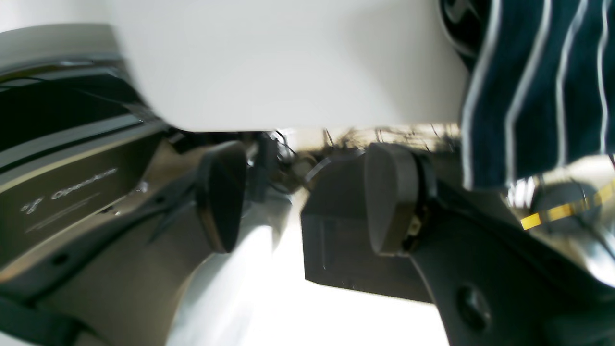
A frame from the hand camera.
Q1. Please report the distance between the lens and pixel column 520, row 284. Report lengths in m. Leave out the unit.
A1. 0.053

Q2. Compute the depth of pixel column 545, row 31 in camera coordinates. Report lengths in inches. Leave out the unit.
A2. 6.0

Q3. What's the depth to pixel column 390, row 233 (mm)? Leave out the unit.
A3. 83

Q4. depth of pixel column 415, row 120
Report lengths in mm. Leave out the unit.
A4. 204

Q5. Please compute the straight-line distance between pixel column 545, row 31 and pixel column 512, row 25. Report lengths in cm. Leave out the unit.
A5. 1.9

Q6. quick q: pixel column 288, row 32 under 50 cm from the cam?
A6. yes

